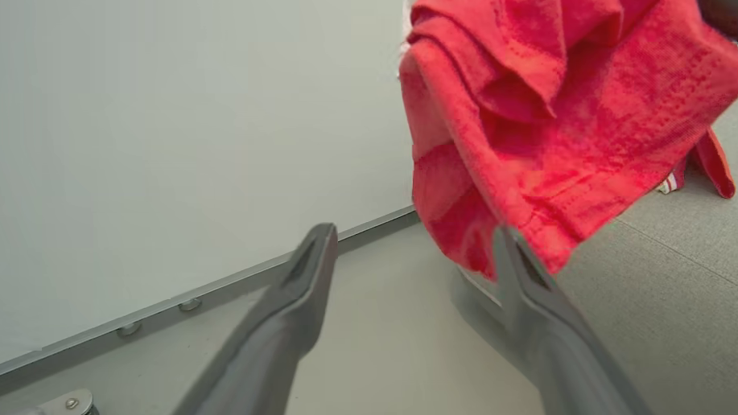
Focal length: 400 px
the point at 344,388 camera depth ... 62 centimetres.
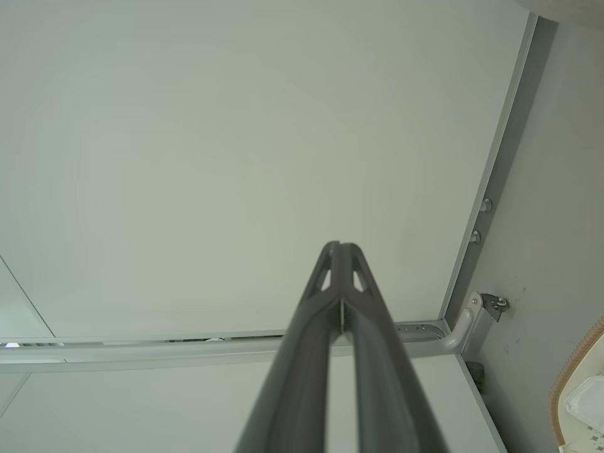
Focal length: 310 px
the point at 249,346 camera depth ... 87 centimetres.
